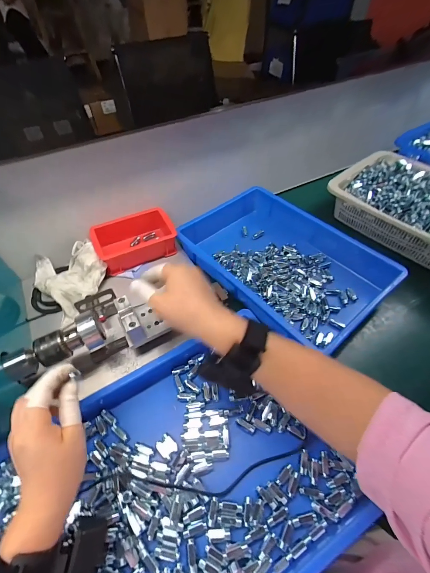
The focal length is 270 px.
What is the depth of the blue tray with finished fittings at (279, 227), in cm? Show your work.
Edge pixels: (194, 218), (369, 314)
Physical size ≈ 39.1 cm
Size in the image = √((369 - 194)² + (314 - 218)²) = 200 px
Depth = focal length · physical size / size in the image = 270 · 39.1 / 200 = 52.8 cm
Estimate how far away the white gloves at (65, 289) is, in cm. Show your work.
Edge pixels: (37, 256), (76, 317)
Physical size ≈ 13.1 cm
Size in the image = √((76 - 37)² + (317 - 256)²) = 72 px
Depth = focal length · physical size / size in the image = 270 · 13.1 / 72 = 49.1 cm
